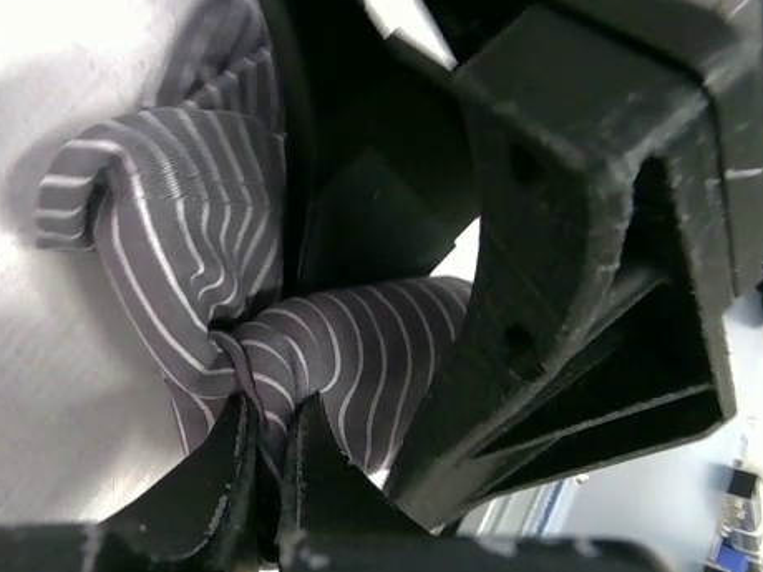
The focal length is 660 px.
Measured left/right from the fingertips, the underwear at column 196, row 236 sits 1.8 cm left.
The underwear at column 196, row 236 lies ahead of the gripper tips, along the gripper axis, by 1.8 cm.
